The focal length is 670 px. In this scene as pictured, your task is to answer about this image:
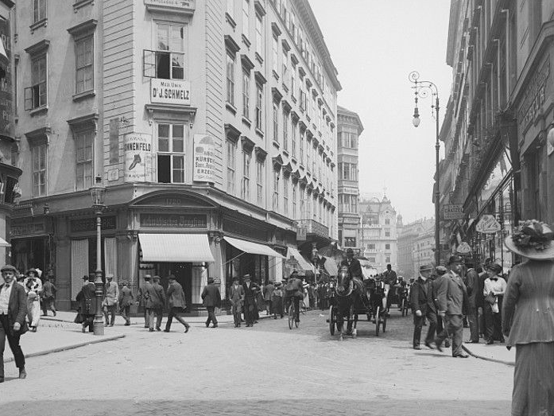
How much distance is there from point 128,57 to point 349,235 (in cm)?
5387

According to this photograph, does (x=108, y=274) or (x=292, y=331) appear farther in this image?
(x=108, y=274)

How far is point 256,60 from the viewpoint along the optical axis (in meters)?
34.1

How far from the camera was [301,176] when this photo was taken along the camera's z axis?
153 ft

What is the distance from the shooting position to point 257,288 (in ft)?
78.7

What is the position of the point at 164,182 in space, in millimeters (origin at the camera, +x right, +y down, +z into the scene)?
(-4617, -1041, 27472)

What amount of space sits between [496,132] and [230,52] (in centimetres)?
1276

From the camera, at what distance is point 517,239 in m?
6.89

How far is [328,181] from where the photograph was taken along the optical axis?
60.5m

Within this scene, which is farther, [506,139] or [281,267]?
[281,267]

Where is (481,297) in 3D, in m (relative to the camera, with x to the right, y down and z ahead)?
(4.55, 2.00, 15.18)

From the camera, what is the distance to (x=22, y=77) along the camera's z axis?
30620 millimetres

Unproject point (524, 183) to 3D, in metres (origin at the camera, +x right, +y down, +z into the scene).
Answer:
(6.79, -0.68, 18.76)

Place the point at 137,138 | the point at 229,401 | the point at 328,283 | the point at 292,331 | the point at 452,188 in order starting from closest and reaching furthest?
the point at 229,401 < the point at 292,331 < the point at 137,138 < the point at 328,283 < the point at 452,188

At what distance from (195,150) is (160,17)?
5.51 m

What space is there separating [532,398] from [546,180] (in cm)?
981

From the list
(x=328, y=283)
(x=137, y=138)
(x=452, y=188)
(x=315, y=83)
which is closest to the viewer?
(x=137, y=138)

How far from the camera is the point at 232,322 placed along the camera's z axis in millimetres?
24874

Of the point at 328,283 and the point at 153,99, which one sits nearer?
the point at 153,99

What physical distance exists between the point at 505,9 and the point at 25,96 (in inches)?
821

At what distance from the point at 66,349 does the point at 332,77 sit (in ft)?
166

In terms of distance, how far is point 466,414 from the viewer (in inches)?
295

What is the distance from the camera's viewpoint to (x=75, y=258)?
95.1 ft
